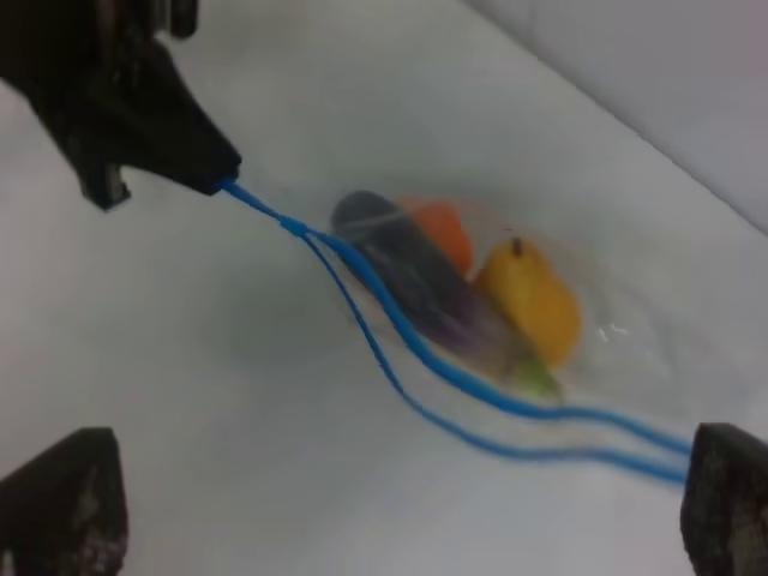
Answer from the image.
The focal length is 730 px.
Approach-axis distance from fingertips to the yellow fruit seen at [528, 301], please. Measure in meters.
0.301

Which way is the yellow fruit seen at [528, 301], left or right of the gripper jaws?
right

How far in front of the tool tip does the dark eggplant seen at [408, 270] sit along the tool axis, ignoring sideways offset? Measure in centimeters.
31.9

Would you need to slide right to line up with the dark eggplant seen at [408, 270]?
yes

